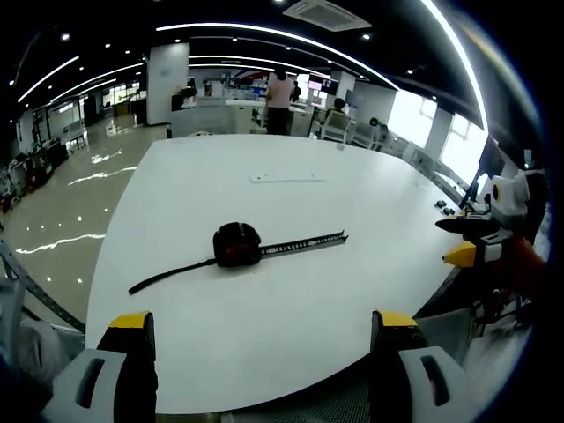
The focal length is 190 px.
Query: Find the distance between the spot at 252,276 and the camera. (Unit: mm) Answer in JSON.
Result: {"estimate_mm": 348}
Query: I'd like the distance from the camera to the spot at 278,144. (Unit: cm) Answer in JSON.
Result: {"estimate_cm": 97.4}
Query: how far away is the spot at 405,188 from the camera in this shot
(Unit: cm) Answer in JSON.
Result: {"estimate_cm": 91.1}
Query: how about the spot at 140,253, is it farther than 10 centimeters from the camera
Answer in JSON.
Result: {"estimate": true}
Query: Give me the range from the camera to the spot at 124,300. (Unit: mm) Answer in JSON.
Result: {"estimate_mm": 246}
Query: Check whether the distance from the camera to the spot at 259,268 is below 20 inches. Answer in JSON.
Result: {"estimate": true}
